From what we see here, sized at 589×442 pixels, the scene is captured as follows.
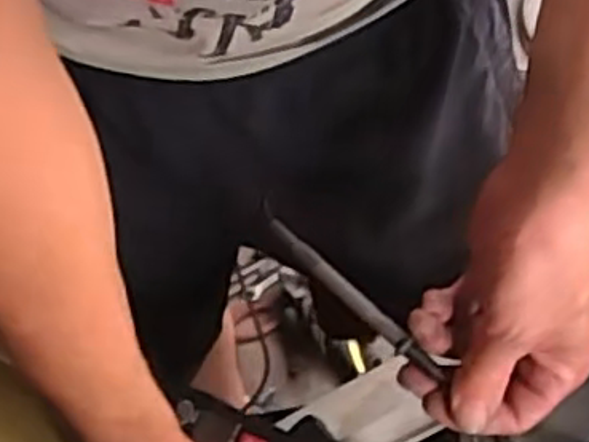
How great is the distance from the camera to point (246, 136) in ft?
1.743

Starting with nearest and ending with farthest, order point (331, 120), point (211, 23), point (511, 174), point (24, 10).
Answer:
1. point (24, 10)
2. point (211, 23)
3. point (511, 174)
4. point (331, 120)

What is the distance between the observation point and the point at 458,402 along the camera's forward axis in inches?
17.79

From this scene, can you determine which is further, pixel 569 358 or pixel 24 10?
pixel 569 358

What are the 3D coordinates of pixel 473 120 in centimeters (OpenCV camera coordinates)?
(10.8, -6.1, 59.4)

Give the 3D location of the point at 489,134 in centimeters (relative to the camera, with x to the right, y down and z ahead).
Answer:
(12.0, -5.3, 60.4)

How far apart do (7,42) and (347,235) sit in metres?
0.289

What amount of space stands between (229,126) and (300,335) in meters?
0.869

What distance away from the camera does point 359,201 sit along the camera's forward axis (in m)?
0.587

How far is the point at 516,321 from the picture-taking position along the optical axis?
43.0cm

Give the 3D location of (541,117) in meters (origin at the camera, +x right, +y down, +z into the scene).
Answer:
(0.110, -0.046, 0.435)

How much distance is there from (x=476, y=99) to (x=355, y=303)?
18.5cm

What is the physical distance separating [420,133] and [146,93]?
16.3 centimetres

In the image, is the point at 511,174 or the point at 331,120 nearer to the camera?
the point at 511,174

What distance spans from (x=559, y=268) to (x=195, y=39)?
184 millimetres

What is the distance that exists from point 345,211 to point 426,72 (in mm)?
95

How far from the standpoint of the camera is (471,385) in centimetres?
45.1

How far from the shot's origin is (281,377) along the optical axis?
135.2cm

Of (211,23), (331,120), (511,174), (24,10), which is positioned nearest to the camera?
(24,10)

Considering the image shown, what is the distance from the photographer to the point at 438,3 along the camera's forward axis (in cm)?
54.1

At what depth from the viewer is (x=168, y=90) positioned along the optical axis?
0.521 meters

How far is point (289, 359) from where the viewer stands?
136.0 cm

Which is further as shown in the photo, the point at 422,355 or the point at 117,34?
the point at 422,355
